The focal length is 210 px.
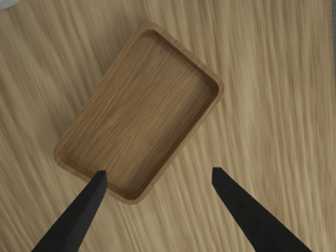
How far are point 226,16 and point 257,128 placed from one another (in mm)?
155

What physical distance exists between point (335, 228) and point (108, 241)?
0.383m

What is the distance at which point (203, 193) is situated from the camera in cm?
31.2

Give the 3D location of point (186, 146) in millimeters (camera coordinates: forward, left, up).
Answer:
(290, -25, -29)

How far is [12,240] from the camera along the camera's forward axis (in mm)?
269

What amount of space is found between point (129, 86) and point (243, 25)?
0.528ft

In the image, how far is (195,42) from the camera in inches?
10.33

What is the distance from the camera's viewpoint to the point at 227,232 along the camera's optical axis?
1.104 ft

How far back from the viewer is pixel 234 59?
27.7cm

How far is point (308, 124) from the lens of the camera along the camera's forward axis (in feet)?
1.053

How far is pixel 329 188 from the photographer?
35.7 cm

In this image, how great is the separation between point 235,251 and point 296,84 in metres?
0.276

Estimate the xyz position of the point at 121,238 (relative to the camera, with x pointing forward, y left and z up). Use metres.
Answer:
(0.302, 0.070, -0.168)

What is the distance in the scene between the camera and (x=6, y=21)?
0.216m
